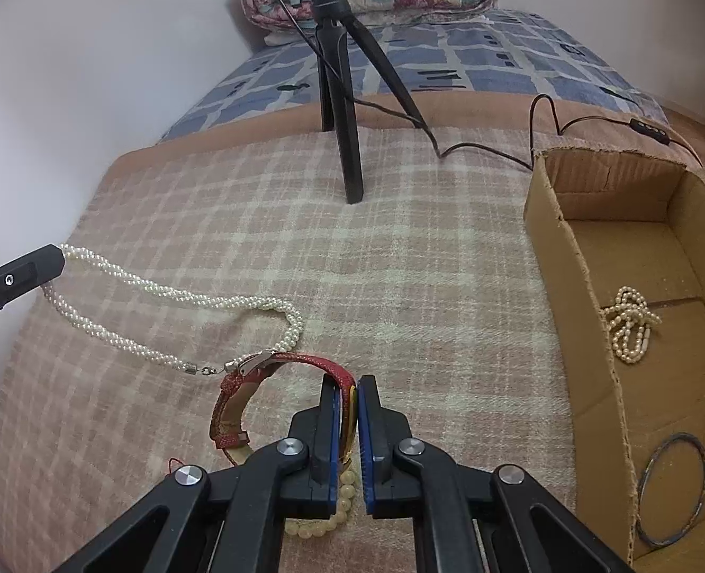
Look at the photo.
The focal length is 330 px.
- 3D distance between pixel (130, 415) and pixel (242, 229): 18.8 cm
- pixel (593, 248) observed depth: 18.8 cm
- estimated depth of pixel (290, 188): 29.7 cm
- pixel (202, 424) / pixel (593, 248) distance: 29.6 cm
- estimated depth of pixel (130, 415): 19.5 cm
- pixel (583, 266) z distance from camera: 12.1 cm
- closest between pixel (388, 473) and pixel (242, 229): Pixel (388, 473)
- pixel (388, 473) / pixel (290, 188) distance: 27.6 cm
